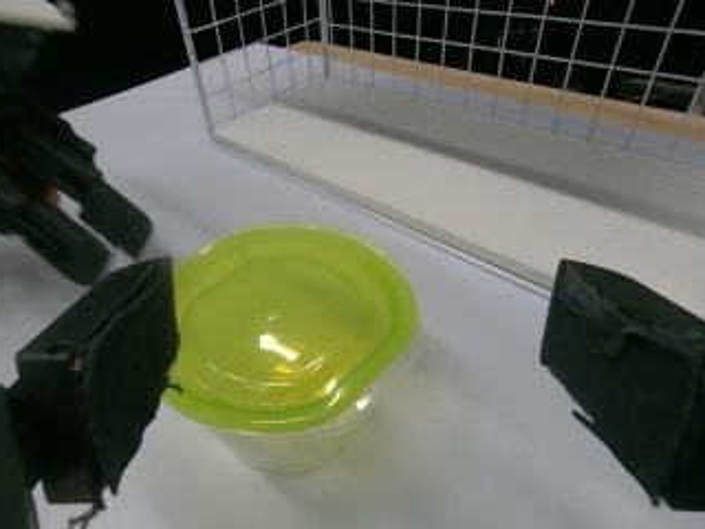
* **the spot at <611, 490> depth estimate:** 19cm
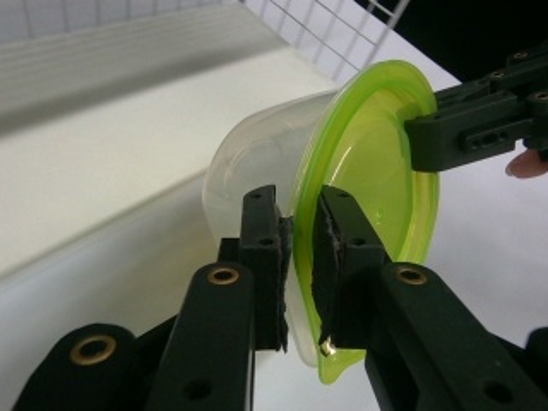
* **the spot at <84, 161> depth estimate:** 21cm
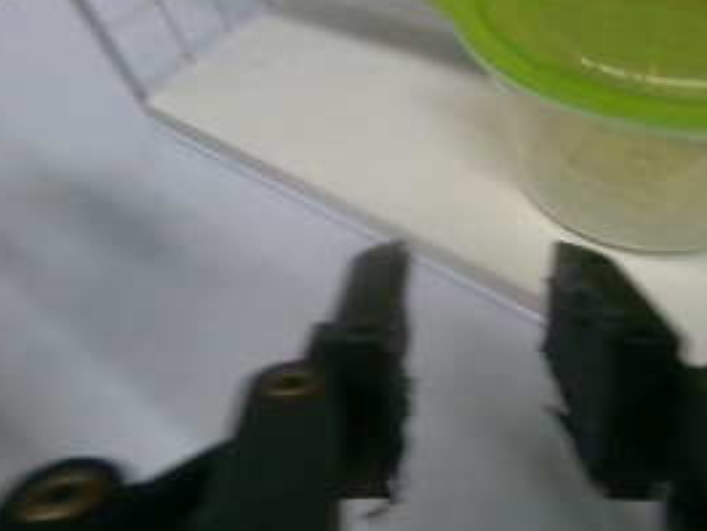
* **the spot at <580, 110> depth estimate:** 11cm
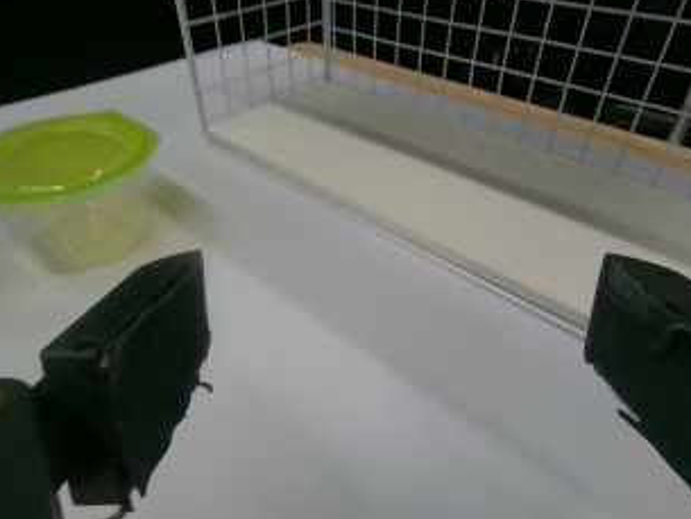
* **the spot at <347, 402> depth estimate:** 23cm
